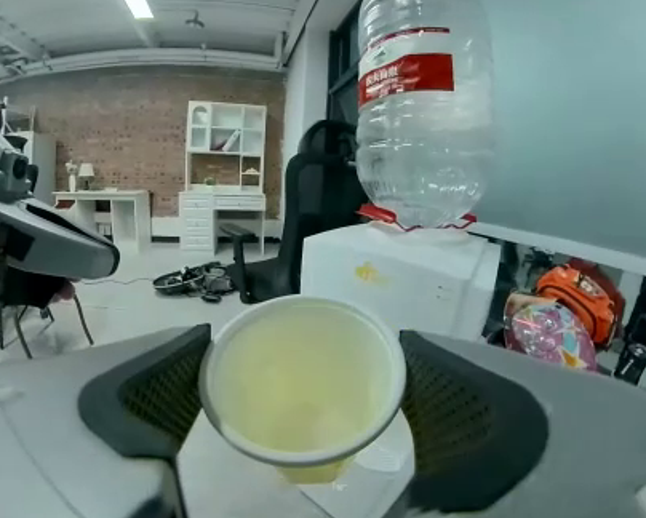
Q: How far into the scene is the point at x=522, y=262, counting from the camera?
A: 0.78 meters
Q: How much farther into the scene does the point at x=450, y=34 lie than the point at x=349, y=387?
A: 0.14 meters
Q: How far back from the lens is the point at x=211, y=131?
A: 2.52 meters
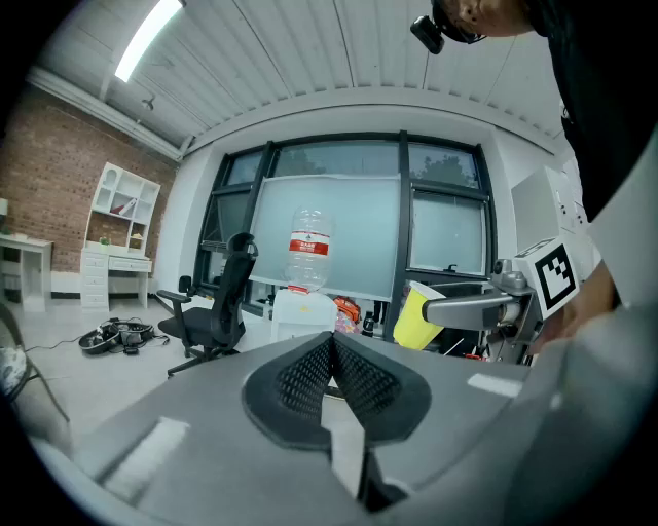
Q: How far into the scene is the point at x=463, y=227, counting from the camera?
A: 1.20 meters
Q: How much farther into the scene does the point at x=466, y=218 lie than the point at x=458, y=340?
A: 0.31 meters
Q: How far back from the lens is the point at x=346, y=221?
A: 1.46 meters
